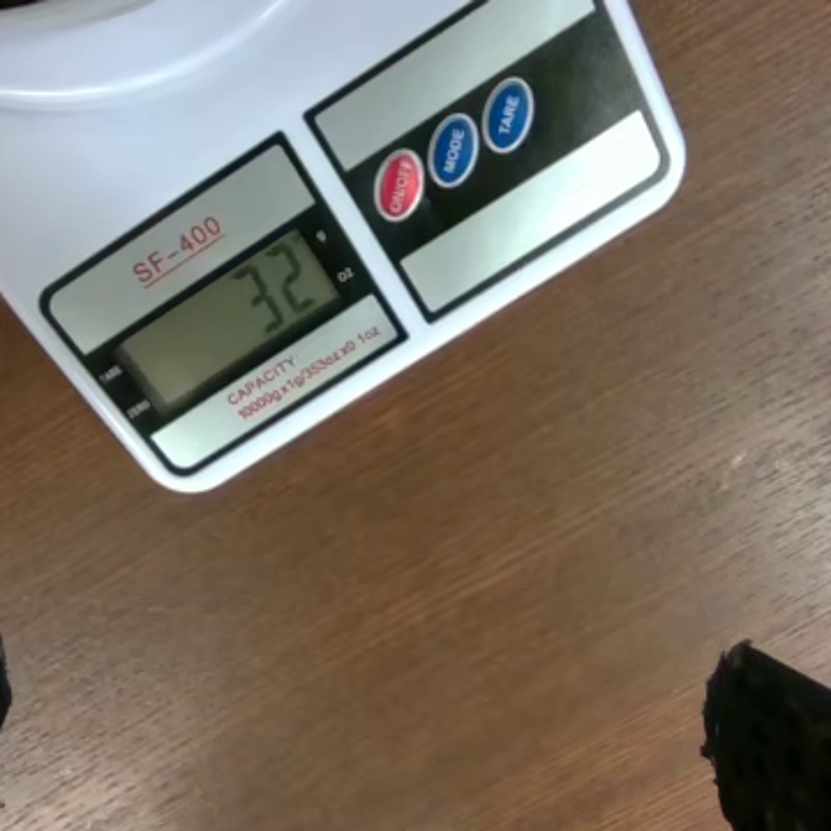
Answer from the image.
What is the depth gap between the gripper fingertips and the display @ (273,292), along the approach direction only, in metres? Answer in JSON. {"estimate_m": 0.101}
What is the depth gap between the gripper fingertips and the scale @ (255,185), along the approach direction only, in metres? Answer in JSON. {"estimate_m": 0.103}
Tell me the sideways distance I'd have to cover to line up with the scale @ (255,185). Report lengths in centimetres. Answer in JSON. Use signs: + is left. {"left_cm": 2.5}
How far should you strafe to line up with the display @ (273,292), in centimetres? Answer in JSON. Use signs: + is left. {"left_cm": 2.2}
